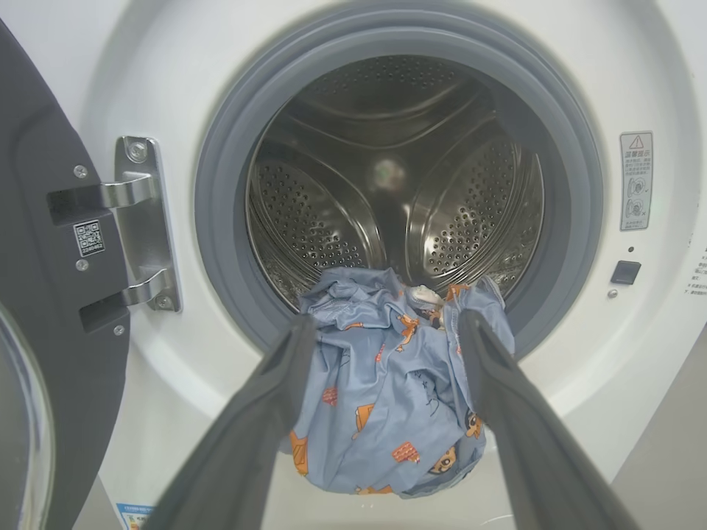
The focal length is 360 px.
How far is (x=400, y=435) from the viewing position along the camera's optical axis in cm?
28.4

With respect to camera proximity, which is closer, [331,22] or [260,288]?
[331,22]

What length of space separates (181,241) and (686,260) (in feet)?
1.35

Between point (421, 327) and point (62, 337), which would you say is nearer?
point (62, 337)

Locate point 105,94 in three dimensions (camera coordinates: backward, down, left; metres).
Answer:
(-0.236, -0.108, 0.156)

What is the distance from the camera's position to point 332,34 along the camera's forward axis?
22.2cm

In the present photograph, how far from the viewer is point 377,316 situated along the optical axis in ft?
1.19

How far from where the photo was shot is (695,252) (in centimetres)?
25.8

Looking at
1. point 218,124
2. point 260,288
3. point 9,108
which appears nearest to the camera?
point 9,108

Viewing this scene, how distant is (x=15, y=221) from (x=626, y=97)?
1.234 ft

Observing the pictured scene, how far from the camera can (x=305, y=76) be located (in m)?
0.23

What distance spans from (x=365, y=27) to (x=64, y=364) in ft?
0.91

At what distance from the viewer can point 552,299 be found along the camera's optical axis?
302mm

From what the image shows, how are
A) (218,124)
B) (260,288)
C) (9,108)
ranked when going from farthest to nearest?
1. (260,288)
2. (218,124)
3. (9,108)

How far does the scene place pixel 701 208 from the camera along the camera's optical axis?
9.55 inches

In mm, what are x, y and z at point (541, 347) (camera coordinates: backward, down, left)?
(-329, 81, -182)

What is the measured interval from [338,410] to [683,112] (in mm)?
350

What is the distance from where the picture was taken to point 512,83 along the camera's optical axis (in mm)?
227

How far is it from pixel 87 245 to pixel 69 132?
0.214 feet

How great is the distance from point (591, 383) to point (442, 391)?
160 millimetres

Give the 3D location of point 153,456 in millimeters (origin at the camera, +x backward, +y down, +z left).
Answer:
(-382, 193, 201)

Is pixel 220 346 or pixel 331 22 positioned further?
pixel 220 346

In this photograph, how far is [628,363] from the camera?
30.9 cm
